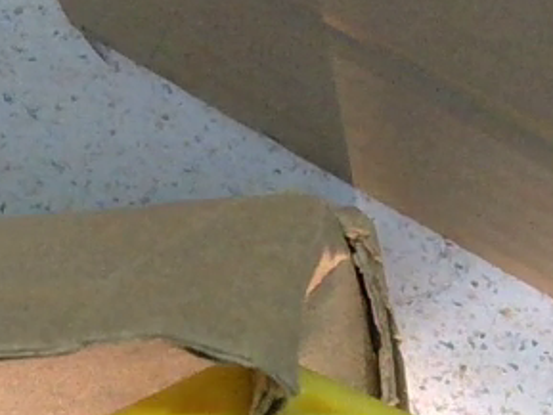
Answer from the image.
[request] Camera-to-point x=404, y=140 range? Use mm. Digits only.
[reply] 264
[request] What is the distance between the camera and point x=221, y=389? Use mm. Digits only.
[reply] 85
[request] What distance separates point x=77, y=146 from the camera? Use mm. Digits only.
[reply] 279
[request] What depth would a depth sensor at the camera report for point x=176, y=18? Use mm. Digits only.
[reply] 274
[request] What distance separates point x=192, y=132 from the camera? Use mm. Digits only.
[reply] 275
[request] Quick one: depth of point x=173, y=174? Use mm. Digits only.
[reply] 275
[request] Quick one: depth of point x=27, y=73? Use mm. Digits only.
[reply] 283
